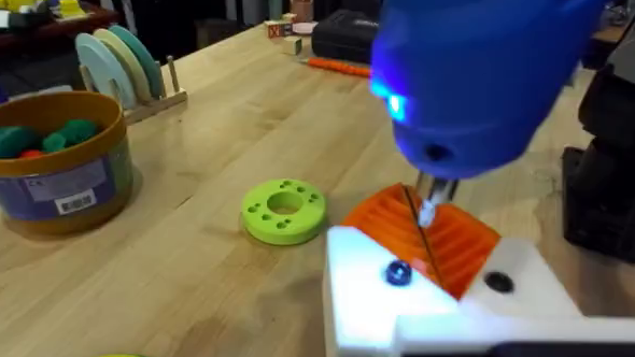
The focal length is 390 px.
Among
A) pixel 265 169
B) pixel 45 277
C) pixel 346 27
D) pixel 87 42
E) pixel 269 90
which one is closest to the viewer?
pixel 45 277

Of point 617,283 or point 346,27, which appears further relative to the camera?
point 346,27

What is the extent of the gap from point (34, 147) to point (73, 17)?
4.156 ft

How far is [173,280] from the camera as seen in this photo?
35.2 centimetres

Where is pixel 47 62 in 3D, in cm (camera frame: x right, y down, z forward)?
(-185.9, -79.8, 267.0)

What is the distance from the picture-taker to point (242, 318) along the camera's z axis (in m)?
0.323

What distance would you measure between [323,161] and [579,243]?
0.295 metres

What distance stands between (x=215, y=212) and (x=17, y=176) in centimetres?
17.8

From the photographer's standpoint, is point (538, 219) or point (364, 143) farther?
point (364, 143)

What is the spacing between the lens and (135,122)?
58.2 centimetres

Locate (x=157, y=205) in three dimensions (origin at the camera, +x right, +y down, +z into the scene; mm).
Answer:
(-178, 31, 433)

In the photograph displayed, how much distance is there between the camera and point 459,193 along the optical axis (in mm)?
467

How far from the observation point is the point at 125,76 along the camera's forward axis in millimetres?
545

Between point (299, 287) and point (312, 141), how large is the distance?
25.4 cm

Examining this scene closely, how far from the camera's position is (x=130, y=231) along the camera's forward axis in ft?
1.311

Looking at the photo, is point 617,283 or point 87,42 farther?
point 87,42

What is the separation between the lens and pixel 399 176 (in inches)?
19.35

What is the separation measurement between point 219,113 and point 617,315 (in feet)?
1.784

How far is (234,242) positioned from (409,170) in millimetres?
241

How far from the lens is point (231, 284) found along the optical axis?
1.151 ft

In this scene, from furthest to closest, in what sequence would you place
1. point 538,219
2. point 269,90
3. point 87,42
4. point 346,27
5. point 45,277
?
1. point 346,27
2. point 269,90
3. point 87,42
4. point 538,219
5. point 45,277

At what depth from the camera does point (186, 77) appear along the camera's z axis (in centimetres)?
72.6

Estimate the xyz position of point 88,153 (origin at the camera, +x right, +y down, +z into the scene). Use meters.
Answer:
(-0.207, -0.023, 0.351)
